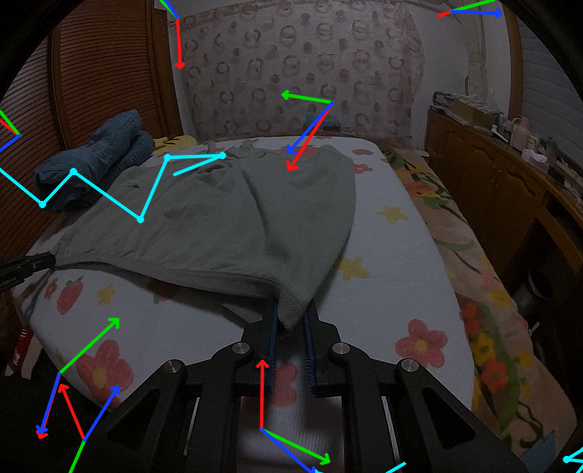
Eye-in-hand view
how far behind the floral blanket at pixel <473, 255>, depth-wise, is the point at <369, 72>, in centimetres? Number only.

95.2

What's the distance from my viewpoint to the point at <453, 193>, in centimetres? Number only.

137.1

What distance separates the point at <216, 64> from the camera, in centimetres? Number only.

150.9

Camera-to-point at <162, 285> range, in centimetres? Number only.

17.1

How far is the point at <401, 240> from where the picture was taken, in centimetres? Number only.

18.6

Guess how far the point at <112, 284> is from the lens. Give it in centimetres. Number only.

17.4

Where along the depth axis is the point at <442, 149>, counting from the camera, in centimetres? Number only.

142.0

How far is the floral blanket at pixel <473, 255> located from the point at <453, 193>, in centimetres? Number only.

123.1

